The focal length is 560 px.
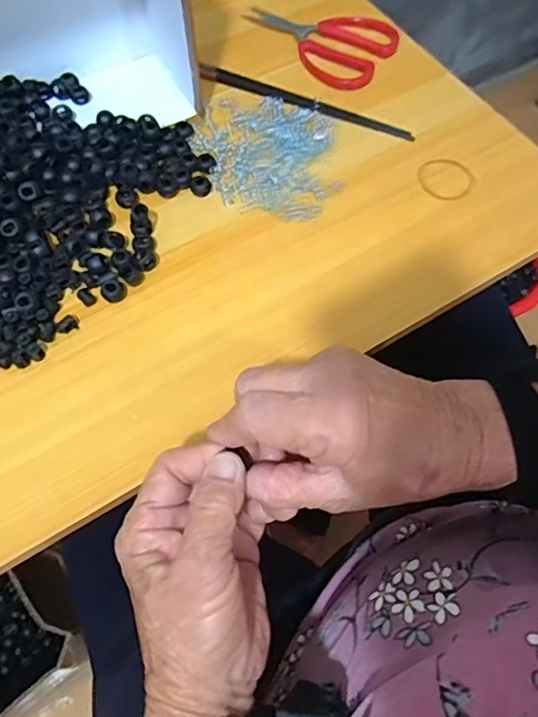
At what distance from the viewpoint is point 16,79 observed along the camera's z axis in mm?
502

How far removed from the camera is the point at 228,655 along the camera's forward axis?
260 mm

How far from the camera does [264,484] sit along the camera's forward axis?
285 millimetres

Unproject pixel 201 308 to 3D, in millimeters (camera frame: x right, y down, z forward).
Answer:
(-52, -39, 427)

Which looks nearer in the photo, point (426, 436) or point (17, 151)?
point (426, 436)

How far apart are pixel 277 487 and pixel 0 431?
0.213 meters

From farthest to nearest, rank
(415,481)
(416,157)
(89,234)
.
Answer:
(416,157)
(89,234)
(415,481)

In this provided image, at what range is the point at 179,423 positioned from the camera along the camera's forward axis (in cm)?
38.6

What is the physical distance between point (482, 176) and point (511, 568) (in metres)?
0.334

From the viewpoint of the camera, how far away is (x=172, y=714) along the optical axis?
0.823ft

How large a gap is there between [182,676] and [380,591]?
124 mm

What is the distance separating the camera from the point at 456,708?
0.776ft

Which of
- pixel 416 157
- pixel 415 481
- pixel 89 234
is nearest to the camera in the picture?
pixel 415 481

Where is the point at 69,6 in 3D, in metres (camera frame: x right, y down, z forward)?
(-0.174, -0.308, 0.483)

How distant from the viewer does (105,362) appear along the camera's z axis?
0.409 m

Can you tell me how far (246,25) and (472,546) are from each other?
21.44 inches

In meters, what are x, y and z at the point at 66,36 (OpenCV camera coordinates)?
(-0.184, -0.293, 0.504)

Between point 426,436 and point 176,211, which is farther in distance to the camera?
point 176,211

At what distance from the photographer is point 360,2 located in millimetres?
589

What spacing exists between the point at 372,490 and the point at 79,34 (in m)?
0.486

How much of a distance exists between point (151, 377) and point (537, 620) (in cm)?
27.5

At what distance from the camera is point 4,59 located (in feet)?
1.617
